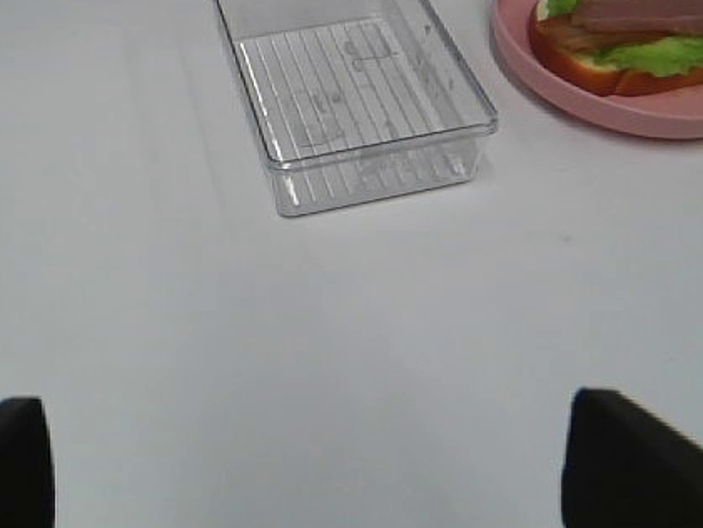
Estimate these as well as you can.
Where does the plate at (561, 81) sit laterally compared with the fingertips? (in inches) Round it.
right 6 in
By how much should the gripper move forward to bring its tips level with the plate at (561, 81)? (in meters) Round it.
0.41 m
